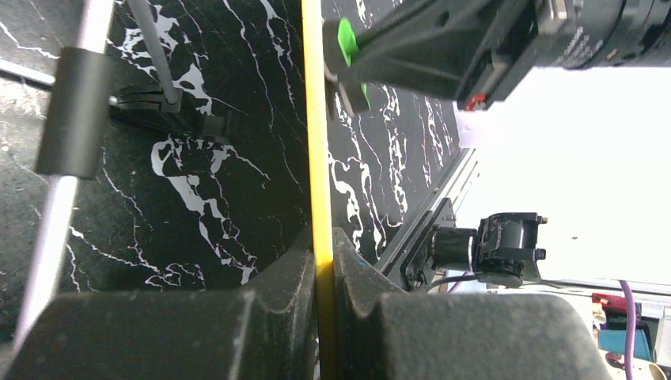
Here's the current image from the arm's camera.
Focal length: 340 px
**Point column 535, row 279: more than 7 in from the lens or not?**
Yep.

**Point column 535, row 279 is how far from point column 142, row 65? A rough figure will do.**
18 in.

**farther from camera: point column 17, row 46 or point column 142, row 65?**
Point column 142, row 65.

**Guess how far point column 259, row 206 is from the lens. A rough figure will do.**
10 in.

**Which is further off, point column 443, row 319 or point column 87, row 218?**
Point column 87, row 218.

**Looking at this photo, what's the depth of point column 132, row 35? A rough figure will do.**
7 in.

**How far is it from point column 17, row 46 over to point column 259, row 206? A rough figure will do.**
6 in.

